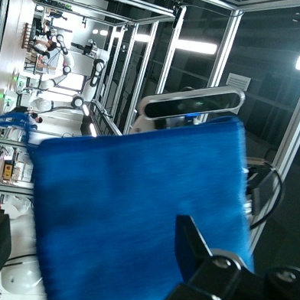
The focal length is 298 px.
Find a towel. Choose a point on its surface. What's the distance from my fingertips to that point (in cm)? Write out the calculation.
Where the fingertips would meet: pixel (93, 233), depth ≈ 16.4 cm
Towel: pixel (139, 209), depth ≈ 16.1 cm
Ahead = object depth - fingertip depth = 16.1 - 16.4 = -0.3 cm
Right of the fingertips ≈ 2.5 cm
Down from the fingertips ≈ -1.4 cm
Total distance = √(ahead² + right² + down²) = √((-0.3)² + 2.5² + (-1.4)²) = 2.9 cm
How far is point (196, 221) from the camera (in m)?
0.168
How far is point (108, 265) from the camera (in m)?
0.157
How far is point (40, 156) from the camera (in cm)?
15.1
